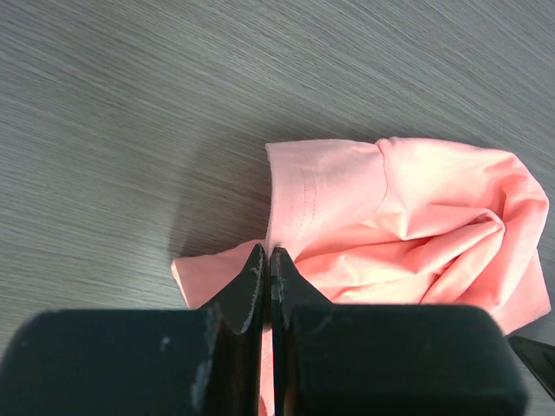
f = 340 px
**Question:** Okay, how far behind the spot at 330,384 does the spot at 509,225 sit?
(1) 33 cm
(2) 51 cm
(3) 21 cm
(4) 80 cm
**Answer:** 1

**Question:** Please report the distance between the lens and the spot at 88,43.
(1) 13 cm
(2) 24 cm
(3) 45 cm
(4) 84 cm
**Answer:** 2

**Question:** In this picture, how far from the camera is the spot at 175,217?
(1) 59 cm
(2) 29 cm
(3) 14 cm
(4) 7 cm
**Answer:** 2

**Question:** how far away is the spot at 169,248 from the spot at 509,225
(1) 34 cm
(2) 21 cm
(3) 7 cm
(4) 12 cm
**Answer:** 1

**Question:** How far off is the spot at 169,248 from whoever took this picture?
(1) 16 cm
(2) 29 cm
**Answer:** 2

